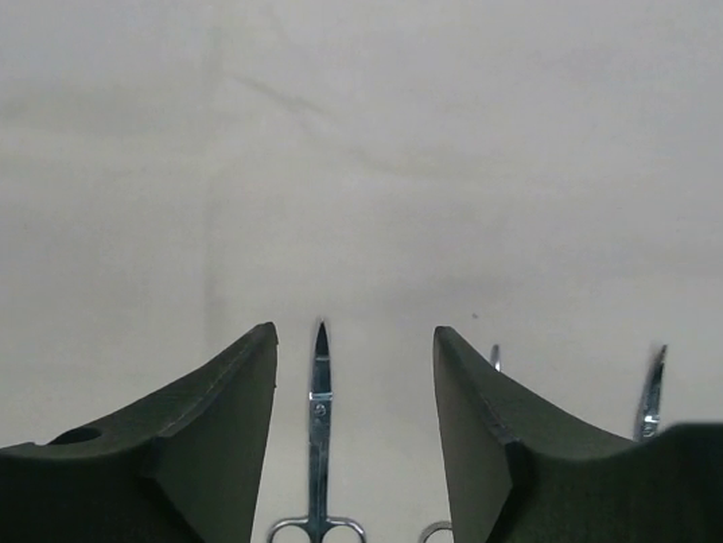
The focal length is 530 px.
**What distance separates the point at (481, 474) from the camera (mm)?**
83 millimeters

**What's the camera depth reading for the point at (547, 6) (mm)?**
237 millimeters

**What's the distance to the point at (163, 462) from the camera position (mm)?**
73 millimeters

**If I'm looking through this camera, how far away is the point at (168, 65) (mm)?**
241 millimeters

